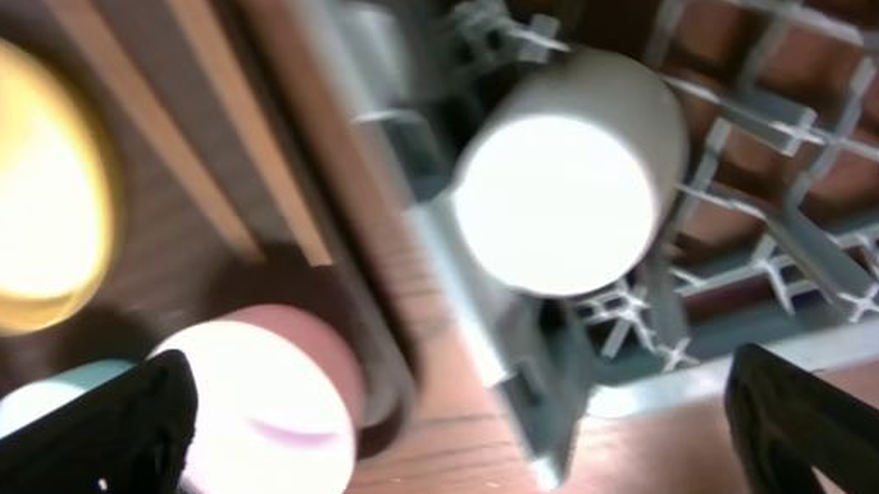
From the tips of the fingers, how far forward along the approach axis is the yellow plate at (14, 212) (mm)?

Approximately 239 mm.

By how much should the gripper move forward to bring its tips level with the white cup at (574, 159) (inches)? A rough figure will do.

It's 3 in.

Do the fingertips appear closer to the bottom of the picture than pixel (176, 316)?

Yep.

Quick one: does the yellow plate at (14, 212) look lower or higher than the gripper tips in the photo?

In the photo, the yellow plate at (14, 212) appears higher than the gripper tips.

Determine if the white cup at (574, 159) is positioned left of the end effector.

nope

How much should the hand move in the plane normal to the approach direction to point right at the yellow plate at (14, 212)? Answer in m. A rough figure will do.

It's 0.28 m to the left and 0.08 m down in the gripper's frame.

